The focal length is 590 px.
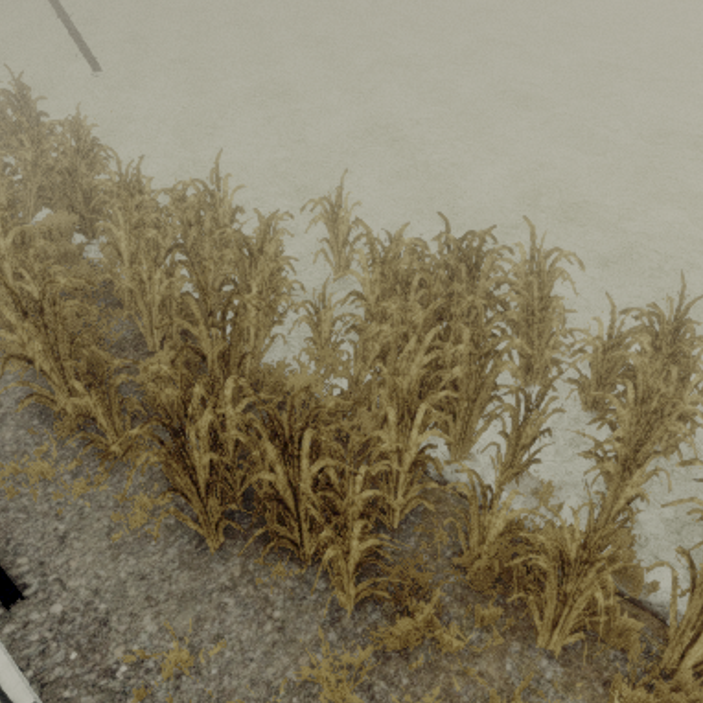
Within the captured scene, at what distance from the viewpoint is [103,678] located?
4.57 metres

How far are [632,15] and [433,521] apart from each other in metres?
31.9

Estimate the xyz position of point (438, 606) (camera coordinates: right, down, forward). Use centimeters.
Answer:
(71, 202, 471)

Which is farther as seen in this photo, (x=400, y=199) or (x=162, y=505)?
(x=400, y=199)

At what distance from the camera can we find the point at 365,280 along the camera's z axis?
23.6ft

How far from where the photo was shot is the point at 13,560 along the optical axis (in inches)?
213

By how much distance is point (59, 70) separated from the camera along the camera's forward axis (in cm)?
2192

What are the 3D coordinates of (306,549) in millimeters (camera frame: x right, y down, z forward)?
(-354, 1644, 5036)

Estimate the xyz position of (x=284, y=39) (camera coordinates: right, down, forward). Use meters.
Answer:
(-2.76, -13.26, 24.88)

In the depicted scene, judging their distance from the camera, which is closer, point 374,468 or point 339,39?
point 374,468

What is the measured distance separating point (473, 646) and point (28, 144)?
10.7m

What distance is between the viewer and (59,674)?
461 cm

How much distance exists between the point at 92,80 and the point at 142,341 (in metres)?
16.9

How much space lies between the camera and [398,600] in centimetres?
481

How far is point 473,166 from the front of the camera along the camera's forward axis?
13.5 metres

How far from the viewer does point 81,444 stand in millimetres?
6447

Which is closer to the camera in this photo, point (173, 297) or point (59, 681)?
point (59, 681)

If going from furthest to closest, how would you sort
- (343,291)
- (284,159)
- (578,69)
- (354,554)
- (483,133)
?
(578,69) → (483,133) → (284,159) → (343,291) → (354,554)

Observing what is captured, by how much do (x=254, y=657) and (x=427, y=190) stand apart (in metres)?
10.1

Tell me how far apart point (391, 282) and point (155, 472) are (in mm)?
3378

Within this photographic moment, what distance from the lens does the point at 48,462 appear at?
6.28 meters

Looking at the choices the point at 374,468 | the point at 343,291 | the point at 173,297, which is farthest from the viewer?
the point at 343,291
